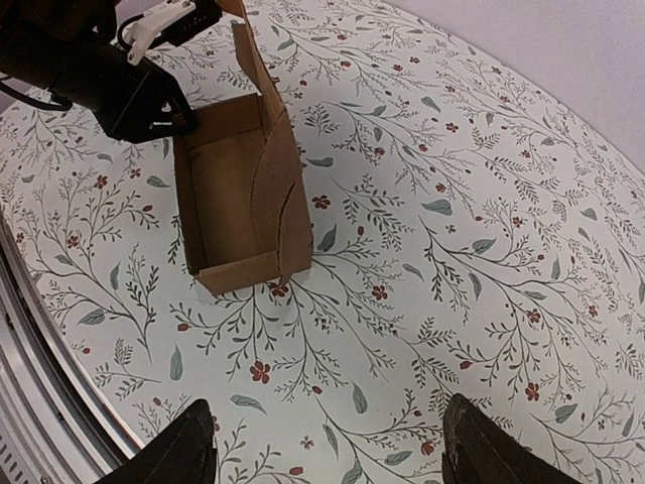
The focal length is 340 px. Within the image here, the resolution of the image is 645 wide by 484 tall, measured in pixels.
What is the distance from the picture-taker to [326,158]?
36.0 centimetres

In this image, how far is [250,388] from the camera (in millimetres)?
258

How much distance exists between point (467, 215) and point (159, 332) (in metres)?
0.320

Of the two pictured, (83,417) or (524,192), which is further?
(524,192)

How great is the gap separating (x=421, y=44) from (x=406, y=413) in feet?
1.687

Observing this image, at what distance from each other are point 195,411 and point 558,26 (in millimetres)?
610

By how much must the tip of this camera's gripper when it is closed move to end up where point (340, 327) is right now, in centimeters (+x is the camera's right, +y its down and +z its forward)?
(1.3, 2.1, 19.2)

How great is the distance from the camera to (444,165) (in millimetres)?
366

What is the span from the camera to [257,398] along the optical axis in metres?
0.255

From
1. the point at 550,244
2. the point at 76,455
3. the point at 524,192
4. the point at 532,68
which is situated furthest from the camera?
the point at 532,68

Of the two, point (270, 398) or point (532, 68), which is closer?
point (270, 398)

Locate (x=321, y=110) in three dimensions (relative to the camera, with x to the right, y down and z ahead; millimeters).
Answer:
(-2, -155, 392)

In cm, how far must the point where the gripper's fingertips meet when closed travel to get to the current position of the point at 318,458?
18.7

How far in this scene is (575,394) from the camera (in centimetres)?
25.8

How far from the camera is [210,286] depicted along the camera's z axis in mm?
266

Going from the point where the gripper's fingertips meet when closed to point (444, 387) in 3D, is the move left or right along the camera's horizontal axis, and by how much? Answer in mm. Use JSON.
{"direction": "right", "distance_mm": 103}

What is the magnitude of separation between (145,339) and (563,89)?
667 millimetres

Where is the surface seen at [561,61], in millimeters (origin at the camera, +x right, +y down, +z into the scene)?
(378, -283, 404)

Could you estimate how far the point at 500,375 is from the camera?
0.882 ft

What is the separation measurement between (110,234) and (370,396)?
0.296 meters

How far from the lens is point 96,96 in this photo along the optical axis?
0.209m

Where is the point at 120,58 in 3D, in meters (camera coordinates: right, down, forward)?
(-0.160, -0.142, 0.212)

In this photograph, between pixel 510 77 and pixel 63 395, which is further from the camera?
pixel 510 77

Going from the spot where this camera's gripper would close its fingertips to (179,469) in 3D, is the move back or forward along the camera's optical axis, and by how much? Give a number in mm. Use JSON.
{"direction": "back", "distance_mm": 25}

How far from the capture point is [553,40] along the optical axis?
39.0cm

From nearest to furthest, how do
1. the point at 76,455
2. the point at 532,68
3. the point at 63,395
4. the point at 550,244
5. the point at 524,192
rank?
the point at 76,455
the point at 63,395
the point at 550,244
the point at 524,192
the point at 532,68

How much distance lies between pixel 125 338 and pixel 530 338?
381 millimetres
